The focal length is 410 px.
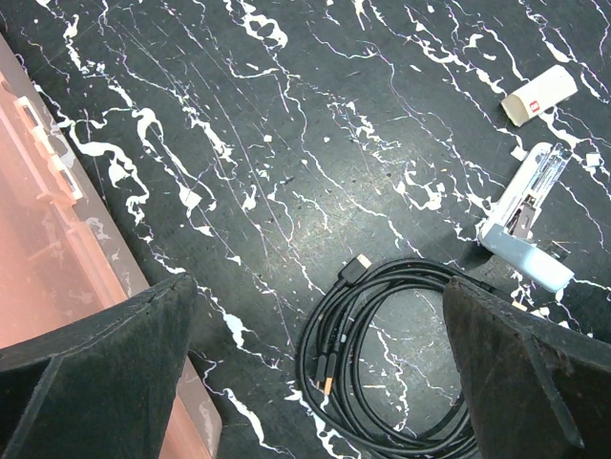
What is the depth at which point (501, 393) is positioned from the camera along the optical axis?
0.098 m

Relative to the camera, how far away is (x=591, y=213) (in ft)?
1.121

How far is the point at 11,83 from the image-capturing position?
0.245 meters

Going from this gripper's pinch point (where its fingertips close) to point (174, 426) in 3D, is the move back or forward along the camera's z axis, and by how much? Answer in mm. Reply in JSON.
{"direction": "forward", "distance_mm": 52}

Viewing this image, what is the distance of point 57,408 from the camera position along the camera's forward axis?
0.074m

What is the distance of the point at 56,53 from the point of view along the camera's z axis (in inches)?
13.91

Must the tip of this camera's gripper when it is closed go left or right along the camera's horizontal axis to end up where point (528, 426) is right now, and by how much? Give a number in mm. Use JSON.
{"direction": "right", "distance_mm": 43}

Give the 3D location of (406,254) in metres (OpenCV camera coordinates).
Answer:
(0.083, 0.021, 0.335)

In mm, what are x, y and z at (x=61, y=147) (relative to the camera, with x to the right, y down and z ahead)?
(-189, -64, 329)

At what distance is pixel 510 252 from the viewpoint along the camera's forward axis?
25.1 cm

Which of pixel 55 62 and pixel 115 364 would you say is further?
pixel 55 62

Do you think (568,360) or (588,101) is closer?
(568,360)

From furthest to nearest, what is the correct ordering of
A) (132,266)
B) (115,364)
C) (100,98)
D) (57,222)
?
(100,98) > (132,266) > (57,222) > (115,364)

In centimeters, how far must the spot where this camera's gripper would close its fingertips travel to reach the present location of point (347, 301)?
17.5

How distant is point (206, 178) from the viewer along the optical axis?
341mm

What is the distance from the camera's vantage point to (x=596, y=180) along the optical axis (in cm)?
34.6

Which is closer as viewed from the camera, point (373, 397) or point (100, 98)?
point (373, 397)

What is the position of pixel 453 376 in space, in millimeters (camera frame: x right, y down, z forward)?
(119, 117, 322)

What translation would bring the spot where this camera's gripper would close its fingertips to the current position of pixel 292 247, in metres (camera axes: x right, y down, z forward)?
(-0.015, -0.005, 0.185)

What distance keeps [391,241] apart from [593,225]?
0.177 metres

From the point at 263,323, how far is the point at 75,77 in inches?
10.07

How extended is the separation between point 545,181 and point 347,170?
16.2 centimetres

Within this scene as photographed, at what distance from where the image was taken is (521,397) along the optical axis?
0.088 meters

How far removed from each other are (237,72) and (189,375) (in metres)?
0.245

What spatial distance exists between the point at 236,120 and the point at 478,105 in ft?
0.688

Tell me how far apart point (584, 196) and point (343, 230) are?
0.213 meters

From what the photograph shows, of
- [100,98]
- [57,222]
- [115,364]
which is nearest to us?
[115,364]
